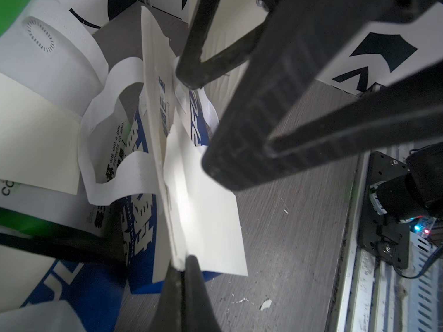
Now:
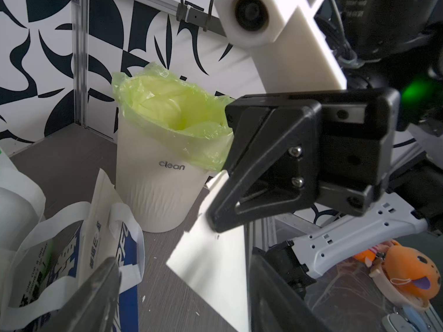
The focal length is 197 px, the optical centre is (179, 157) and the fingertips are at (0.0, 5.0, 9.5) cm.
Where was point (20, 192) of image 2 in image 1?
[75, 40]
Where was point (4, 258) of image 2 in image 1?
[72, 118]
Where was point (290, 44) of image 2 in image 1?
out of view
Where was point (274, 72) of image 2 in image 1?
out of view
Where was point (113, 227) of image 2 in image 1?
[179, 93]
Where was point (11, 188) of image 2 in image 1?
[61, 30]
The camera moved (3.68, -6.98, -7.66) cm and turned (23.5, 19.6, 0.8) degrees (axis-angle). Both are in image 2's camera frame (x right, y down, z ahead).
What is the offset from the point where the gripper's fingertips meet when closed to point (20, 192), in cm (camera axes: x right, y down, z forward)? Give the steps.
In image 1: (75, 40)
Lens distortion: small, but non-square pixels can throw off triangulation
Estimated depth ≈ 24.3 cm
Right of the camera ≈ -19.8 cm
Down from the camera ≈ 4.1 cm
Offset = (right, down, depth) - fingertips = (-19.8, 4.1, 24.3) - (0.0, 5.0, 9.5) = (-19.8, -0.9, 14.8) cm
Would the fingertips close on that exact spot? no
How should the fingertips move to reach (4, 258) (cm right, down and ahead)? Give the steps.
In image 1: (72, 118)
Lens distortion: small, but non-square pixels can throw off triangulation
Estimated depth ≈ 22.3 cm
Right of the camera ≈ -20.0 cm
Down from the camera ≈ 10.8 cm
Offset = (right, down, depth) - fingertips = (-20.0, 10.8, 22.3) - (0.0, 5.0, 9.5) = (-20.0, 5.8, 12.8) cm
Would the fingertips close on that exact spot? no
